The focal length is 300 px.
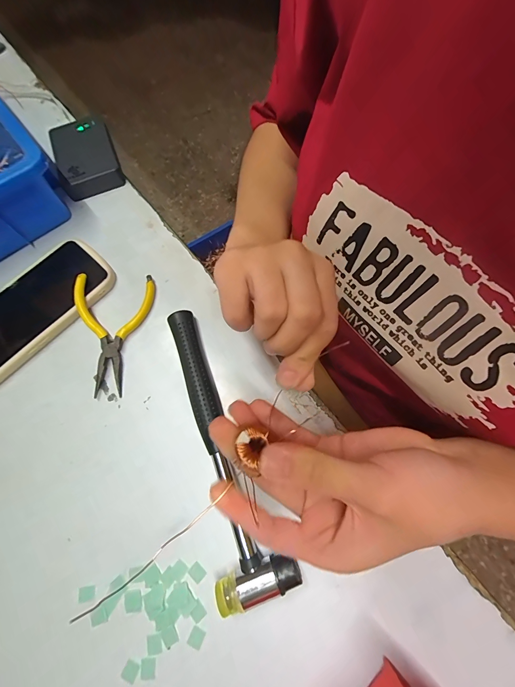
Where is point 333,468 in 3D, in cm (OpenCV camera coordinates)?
(3.6, 5.8, 14.0)

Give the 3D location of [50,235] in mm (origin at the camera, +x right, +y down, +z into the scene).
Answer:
(-236, -123, 339)

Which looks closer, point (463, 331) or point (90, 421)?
point (463, 331)

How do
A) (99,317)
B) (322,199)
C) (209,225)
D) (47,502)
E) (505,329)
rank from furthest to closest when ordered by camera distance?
(209,225) → (99,317) → (47,502) → (322,199) → (505,329)

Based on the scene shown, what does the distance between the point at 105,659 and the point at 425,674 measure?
8.82 inches

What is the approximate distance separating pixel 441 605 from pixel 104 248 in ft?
1.422

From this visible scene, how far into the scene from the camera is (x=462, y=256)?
16.1 cm

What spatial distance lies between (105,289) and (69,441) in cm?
14.7

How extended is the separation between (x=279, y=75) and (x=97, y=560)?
1.273 ft

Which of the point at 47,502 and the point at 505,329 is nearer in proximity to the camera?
the point at 505,329

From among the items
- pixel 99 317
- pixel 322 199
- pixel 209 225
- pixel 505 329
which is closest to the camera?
pixel 505 329

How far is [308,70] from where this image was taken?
20.0 cm

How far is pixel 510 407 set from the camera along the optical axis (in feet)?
0.518

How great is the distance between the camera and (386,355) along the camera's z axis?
203mm

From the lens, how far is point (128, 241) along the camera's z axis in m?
0.330

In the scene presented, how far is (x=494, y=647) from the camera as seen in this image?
20.6 centimetres

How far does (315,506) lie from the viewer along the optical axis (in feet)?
0.536

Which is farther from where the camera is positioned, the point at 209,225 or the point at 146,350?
the point at 209,225

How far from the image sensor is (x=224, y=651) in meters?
0.209

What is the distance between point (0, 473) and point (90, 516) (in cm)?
8.8

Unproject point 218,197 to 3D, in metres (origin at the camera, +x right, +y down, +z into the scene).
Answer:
(-0.162, -0.606, 1.238)

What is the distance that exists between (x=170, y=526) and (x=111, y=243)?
0.288m

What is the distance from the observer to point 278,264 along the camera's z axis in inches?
6.52
